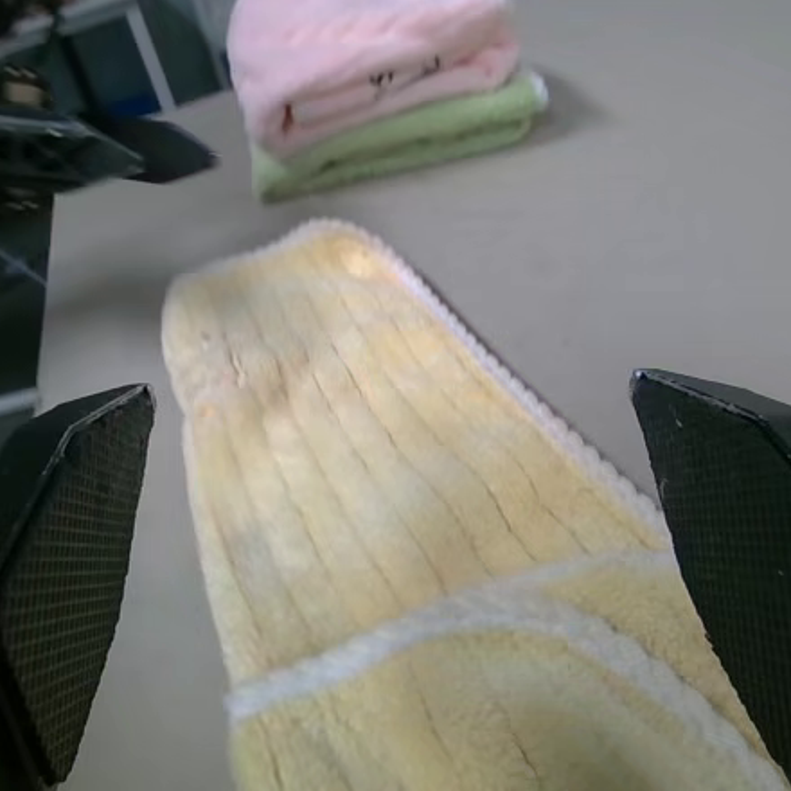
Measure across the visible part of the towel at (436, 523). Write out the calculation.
Actual span ≈ 13.1 cm
Edges: (202, 562), (635, 491)
Span in pixels = √((635 − 202)² + (562 − 491)²) = 439 px
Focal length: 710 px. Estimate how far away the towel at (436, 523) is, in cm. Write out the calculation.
Depth = focal length × actual span / span in pixels = 710 × 13.1 / 439 = 21.2 cm
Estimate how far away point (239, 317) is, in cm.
31.5
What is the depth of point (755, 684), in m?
0.073
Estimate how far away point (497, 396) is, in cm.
24.0
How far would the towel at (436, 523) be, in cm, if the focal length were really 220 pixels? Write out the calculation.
Depth = focal length × actual span / span in pixels = 220 × 13.1 / 439 = 6.6 cm
